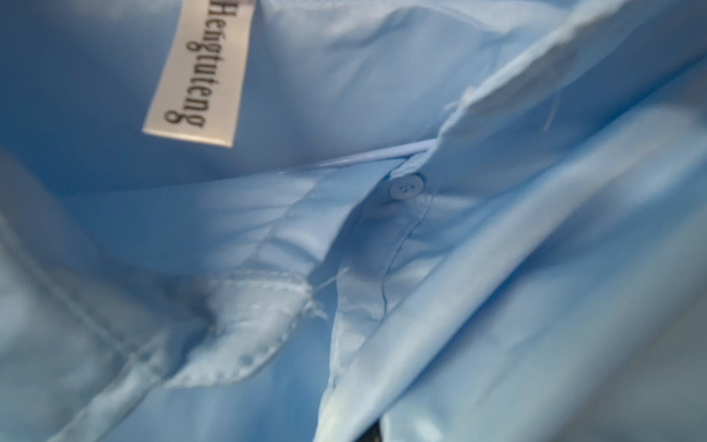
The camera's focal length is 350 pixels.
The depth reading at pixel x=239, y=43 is 9 cm.
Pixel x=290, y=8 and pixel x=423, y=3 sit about 3 cm from each other.
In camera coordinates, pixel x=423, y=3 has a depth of 8 cm.
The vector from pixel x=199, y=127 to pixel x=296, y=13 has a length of 4 cm.
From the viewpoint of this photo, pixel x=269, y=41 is 9 cm away.
